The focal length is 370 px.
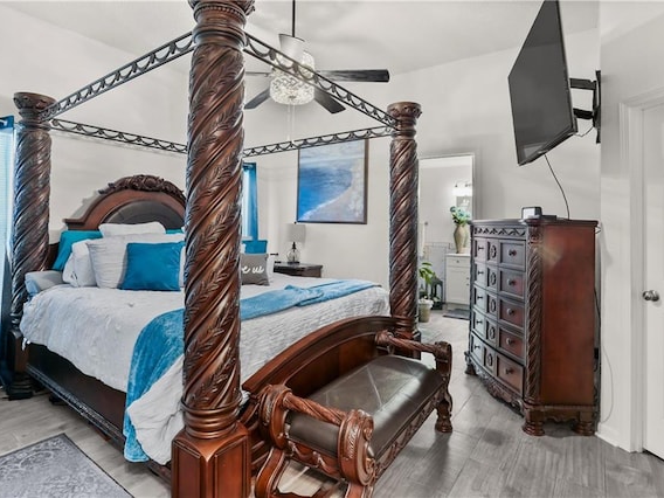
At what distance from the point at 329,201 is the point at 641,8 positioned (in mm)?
3417

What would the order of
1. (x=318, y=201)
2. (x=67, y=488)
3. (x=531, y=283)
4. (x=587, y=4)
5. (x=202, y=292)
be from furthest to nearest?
(x=318, y=201) > (x=587, y=4) > (x=531, y=283) > (x=67, y=488) > (x=202, y=292)

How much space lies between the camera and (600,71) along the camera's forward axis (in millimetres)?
2479

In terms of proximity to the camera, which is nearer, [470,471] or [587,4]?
[470,471]

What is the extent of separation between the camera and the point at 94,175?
355 centimetres

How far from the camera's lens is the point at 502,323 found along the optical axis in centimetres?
285

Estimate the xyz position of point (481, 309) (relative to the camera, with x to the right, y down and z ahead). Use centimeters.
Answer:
(127, 51, 324)

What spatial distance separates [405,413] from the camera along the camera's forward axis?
1.74m

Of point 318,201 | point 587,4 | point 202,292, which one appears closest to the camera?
point 202,292

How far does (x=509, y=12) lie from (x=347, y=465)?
12.0 feet

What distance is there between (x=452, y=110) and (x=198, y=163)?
360cm

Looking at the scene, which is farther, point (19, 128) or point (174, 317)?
point (19, 128)

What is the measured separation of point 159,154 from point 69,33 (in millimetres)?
1295

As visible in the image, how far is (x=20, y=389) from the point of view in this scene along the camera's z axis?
2683mm

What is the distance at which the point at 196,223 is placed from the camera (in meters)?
1.36

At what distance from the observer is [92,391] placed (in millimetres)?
2101

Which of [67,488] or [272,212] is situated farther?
[272,212]

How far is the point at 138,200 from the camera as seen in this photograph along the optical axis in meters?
3.67

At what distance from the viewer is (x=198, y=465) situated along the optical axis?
1309 mm

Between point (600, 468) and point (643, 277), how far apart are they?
1.12m

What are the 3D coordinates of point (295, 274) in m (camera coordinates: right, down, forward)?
(-0.48, 0.32, 4.76)

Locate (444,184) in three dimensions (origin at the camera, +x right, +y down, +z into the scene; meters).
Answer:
(1.89, -1.09, 6.33)

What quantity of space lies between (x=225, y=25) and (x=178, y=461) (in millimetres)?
1619
